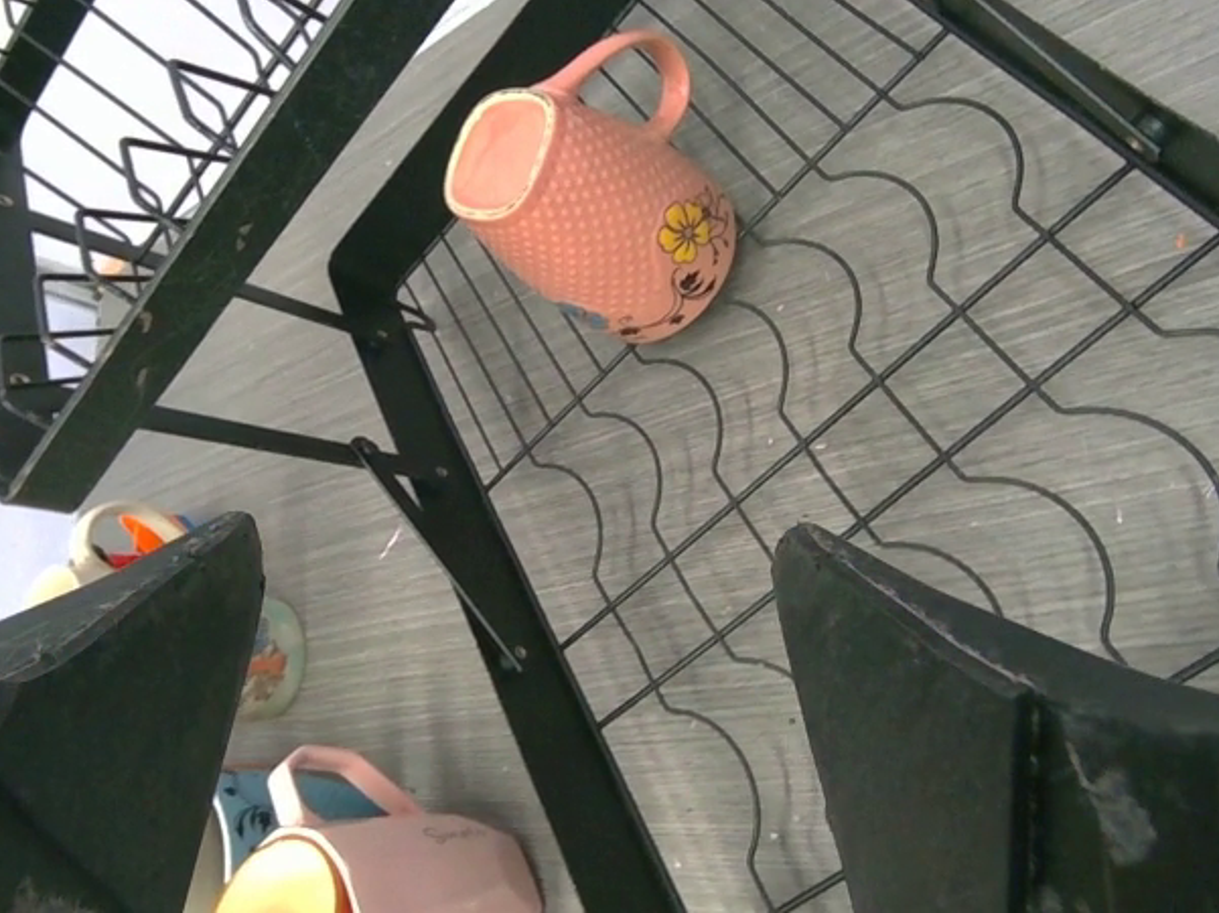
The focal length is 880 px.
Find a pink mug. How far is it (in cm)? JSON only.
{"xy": [589, 203], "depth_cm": 30.9}
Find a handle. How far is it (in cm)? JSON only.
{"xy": [660, 49], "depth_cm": 35.9}
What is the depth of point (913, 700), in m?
0.097
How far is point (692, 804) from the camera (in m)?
0.342
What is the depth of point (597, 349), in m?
0.412
